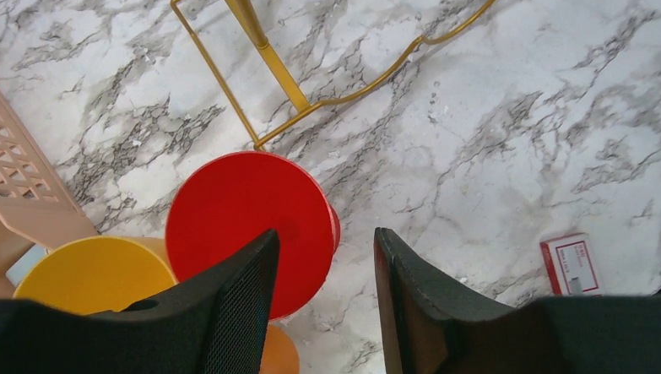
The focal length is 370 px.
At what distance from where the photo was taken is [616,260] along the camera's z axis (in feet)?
1.06

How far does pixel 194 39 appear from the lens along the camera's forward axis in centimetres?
36.8

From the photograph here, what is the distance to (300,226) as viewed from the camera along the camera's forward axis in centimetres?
17.8

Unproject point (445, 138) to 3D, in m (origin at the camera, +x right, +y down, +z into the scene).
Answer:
(0.110, -0.047, 0.345)

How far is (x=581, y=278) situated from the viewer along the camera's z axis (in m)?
0.31

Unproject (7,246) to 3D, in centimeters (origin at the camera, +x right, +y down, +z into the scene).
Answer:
(-26.4, 4.9, 30.6)

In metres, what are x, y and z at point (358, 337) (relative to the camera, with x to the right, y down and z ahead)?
(0.025, 0.135, 0.327)

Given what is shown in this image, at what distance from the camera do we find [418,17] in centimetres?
36.1

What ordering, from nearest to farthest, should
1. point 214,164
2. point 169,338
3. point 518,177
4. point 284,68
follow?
1. point 169,338
2. point 214,164
3. point 284,68
4. point 518,177

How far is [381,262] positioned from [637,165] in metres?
0.34

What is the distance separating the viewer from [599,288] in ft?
1.00

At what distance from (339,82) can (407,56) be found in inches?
2.74

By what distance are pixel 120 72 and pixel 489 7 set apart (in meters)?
0.37

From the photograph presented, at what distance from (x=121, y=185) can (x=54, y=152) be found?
0.251 ft

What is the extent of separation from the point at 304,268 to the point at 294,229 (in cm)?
1.9

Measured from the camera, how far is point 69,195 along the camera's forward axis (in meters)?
0.35

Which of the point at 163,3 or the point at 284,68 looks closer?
the point at 284,68

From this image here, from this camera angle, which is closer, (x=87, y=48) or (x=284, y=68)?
(x=284, y=68)

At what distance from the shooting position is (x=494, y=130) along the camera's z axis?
343 millimetres

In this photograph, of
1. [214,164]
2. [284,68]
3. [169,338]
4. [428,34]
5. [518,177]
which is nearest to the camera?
[169,338]

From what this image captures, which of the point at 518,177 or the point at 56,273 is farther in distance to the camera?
the point at 518,177

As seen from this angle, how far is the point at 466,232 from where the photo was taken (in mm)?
333

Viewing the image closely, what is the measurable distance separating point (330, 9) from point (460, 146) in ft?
0.62
